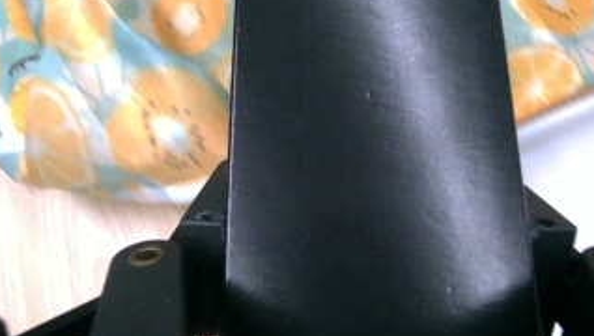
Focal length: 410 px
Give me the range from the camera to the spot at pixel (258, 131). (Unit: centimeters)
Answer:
approx. 7.2 cm
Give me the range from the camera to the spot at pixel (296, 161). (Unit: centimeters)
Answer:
approx. 7.1 cm
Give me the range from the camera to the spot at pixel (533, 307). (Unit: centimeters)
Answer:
approx. 6.5 cm
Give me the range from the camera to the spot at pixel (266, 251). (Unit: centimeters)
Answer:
approx. 6.8 cm
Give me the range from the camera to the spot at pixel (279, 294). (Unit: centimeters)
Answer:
approx. 6.7 cm
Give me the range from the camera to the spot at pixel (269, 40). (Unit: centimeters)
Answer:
approx. 7.5 cm
